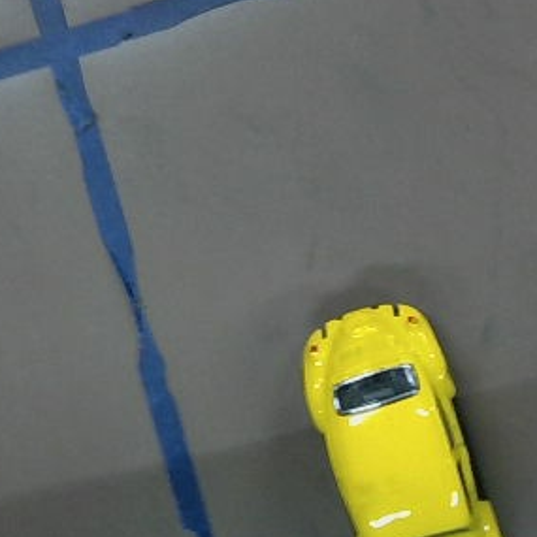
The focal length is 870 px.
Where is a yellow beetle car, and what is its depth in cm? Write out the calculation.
Pixel: (375, 377)
Opposite edges: (337, 482), (465, 443)
Span in the image = √((465 − 337)² + (482 − 443)²) = 134 px
Actual span ≈ 4.3 cm
Distance from the camera = focal length × actual span / span in the image = 870 × 4.3 / 134 = 27.9 cm
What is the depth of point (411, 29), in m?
0.282
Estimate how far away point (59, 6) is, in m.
0.291
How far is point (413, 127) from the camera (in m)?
0.286
